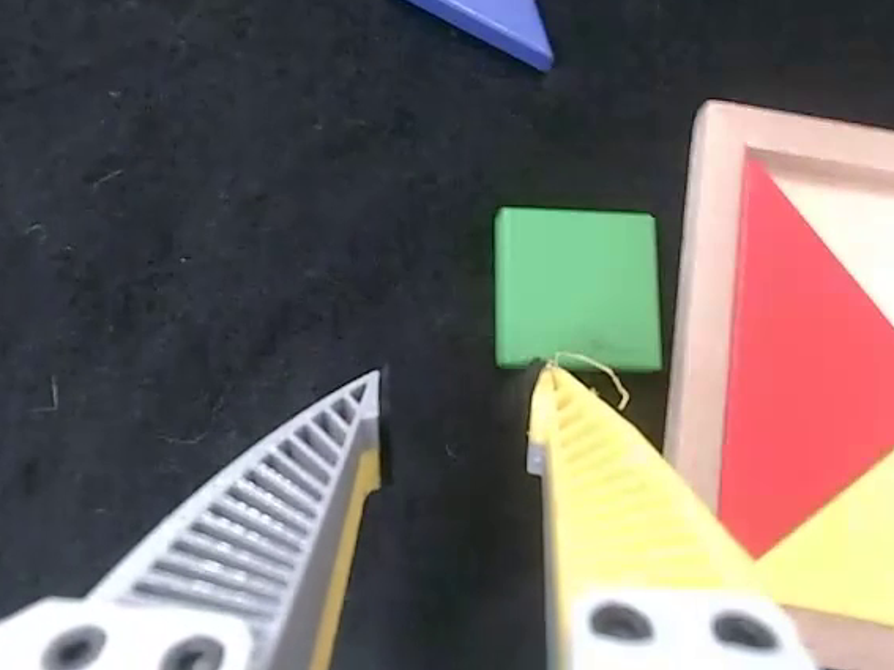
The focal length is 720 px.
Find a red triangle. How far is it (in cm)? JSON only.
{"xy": [815, 372], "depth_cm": 15.4}
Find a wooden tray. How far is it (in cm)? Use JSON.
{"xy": [696, 278], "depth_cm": 15.8}
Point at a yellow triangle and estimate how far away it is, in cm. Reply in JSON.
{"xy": [871, 547], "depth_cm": 14.7}
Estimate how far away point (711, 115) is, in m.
0.167
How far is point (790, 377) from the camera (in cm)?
15.3
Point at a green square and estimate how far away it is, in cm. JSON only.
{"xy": [579, 289], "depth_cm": 15.5}
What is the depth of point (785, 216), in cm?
16.2
